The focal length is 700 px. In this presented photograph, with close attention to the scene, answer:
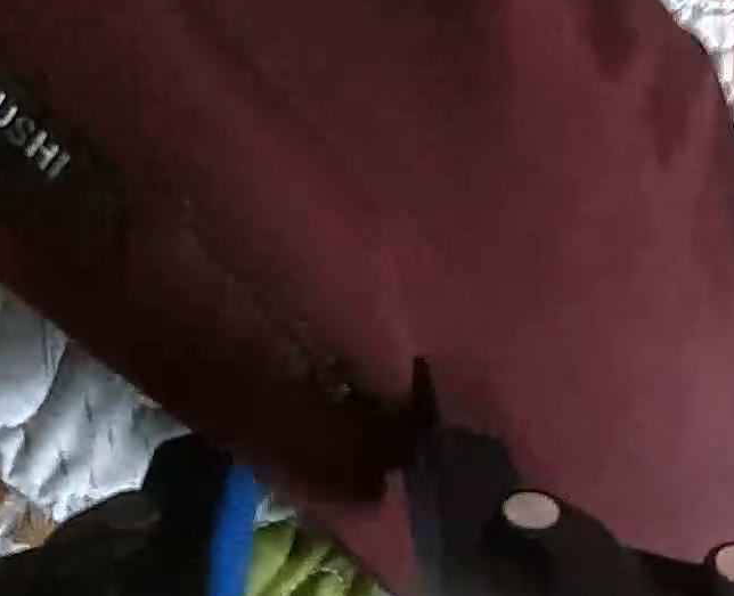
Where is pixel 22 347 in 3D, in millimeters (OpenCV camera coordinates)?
(-62, 10, 117)

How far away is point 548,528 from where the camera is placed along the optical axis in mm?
76

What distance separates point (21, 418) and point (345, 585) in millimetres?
85

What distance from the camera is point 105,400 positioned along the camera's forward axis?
0.126 m

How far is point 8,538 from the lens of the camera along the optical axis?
4.45 inches

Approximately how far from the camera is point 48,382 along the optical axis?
0.393 ft

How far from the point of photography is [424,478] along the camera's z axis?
90 millimetres

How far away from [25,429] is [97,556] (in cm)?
5.6

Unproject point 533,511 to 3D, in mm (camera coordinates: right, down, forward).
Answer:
(20, 26, 80)

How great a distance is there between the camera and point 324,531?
0.509 feet

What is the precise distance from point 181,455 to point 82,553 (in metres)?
0.024

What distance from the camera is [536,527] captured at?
3.01 inches

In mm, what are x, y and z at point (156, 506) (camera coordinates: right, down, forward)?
(-25, 26, 81)

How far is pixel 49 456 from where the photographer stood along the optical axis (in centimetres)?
11.9

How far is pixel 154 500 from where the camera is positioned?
82 mm
